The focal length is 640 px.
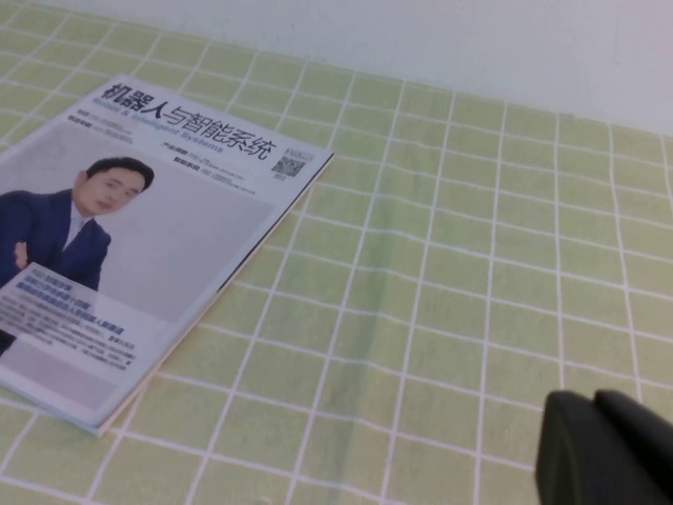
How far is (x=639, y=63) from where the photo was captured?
55.5cm

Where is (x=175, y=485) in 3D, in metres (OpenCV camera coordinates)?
(-0.080, 0.111, 0.324)

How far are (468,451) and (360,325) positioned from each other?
0.101 m

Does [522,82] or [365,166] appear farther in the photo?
[522,82]

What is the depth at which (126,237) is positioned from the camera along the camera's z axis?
0.436 metres

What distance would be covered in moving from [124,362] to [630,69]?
48.1cm

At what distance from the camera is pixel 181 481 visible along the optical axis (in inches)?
12.84

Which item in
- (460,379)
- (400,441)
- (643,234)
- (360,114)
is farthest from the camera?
(360,114)

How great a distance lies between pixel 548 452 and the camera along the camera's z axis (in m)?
0.114

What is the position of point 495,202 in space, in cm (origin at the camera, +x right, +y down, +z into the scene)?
(12.8, -5.1, 50.7)

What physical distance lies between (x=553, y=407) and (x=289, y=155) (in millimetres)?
430

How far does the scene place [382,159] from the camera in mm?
529

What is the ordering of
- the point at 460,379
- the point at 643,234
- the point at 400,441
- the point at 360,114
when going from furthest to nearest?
the point at 360,114 > the point at 643,234 > the point at 460,379 > the point at 400,441

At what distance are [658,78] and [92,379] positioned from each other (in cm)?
51.7

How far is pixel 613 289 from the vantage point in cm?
45.4

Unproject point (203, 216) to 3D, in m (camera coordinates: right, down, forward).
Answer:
(-0.094, -0.036, 0.459)

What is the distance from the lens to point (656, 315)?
44.2 cm

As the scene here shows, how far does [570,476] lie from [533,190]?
17.76 inches

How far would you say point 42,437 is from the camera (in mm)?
333

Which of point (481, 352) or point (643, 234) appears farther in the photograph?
point (643, 234)

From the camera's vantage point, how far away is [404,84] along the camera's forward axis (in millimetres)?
610

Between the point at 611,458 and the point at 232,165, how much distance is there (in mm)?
442

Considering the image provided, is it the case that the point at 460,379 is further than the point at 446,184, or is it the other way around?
the point at 446,184
